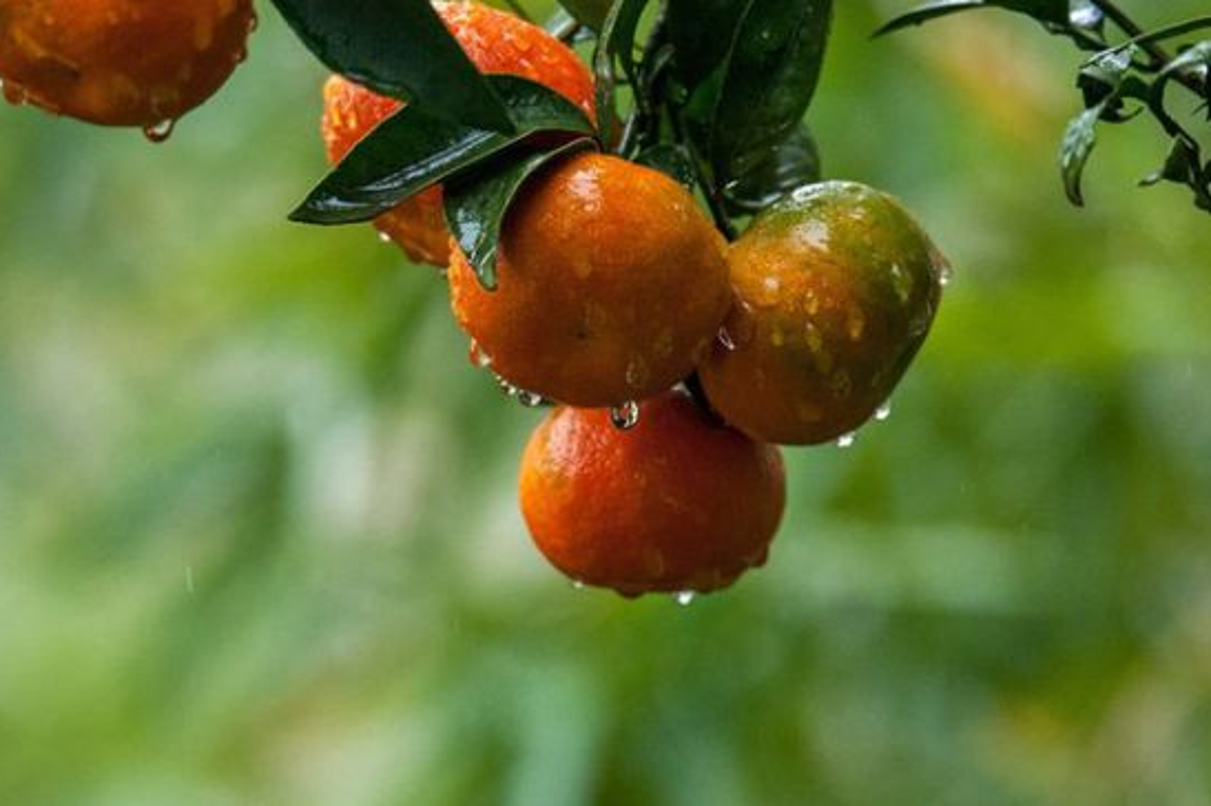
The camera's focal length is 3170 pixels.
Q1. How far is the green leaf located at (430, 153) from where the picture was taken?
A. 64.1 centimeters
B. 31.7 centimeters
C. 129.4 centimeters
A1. A

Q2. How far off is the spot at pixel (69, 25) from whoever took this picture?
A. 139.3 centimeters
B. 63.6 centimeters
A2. B

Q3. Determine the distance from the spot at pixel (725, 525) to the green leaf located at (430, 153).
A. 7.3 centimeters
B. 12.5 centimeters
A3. B

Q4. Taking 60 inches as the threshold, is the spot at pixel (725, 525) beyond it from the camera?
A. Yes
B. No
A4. B

